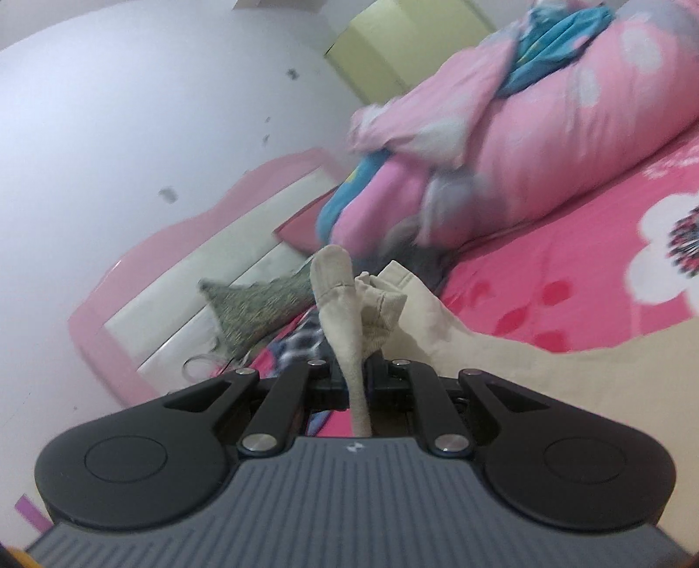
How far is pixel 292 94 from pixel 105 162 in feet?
3.914

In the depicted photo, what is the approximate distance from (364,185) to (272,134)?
1.135 m

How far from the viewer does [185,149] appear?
1.298 m

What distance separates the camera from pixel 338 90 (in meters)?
2.062

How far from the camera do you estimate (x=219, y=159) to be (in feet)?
4.586

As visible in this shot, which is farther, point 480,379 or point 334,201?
point 334,201

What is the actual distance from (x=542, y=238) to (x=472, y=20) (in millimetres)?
1802

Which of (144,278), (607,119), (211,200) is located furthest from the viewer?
(211,200)

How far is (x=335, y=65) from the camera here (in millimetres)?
2121

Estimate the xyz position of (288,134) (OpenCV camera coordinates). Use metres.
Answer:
(-0.379, -0.780, 1.691)

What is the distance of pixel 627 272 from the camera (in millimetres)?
287

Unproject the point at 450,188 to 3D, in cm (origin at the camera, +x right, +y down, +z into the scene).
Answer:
(17.0, -15.3, 55.7)

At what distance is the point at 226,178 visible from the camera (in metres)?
1.398

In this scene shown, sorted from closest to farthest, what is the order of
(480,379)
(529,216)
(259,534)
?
(259,534)
(480,379)
(529,216)

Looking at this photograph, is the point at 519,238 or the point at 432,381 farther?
the point at 519,238

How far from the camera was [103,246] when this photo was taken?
3.255 ft

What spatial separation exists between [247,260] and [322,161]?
735 millimetres

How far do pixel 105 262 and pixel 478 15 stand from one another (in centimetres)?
237.3

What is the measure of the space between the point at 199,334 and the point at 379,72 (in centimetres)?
198.0

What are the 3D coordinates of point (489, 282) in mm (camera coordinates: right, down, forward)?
(217, 15, 498)

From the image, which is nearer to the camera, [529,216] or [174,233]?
[529,216]

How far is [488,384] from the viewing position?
0.081 meters

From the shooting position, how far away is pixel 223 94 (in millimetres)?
1493
